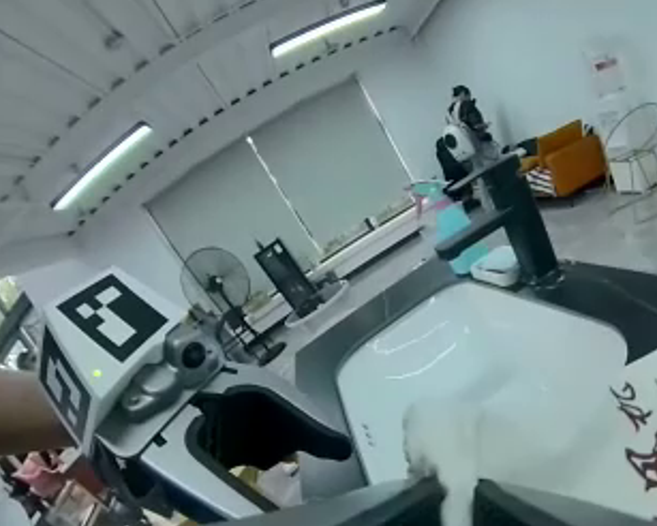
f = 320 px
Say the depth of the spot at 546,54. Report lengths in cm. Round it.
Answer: Depth: 241 cm.
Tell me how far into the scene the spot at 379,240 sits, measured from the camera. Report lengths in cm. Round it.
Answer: The depth is 483 cm.
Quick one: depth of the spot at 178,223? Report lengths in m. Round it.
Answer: It's about 4.85 m away.
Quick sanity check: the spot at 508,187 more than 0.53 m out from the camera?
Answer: No
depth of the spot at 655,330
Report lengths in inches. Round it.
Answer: Its depth is about 7 in.
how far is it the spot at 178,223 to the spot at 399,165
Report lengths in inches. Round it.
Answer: Best guess: 127 in.
